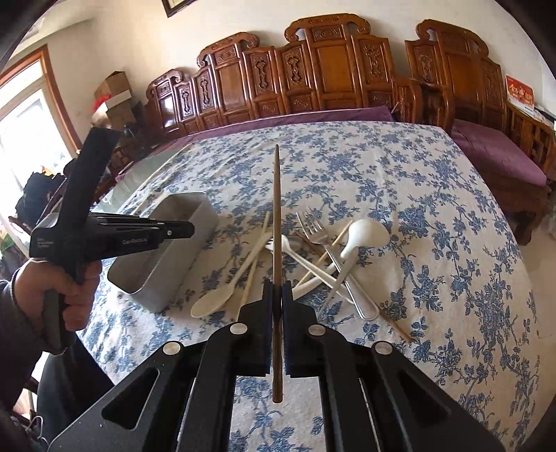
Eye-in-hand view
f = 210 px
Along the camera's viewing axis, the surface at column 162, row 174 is 0.652 meters out.
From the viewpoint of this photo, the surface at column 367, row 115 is 0.890 meters away.
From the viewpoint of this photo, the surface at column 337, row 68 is 0.923 meters away.
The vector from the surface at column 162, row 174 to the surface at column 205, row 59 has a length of 1.182 meters.
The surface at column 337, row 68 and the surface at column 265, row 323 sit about 1.350 meters from each other.
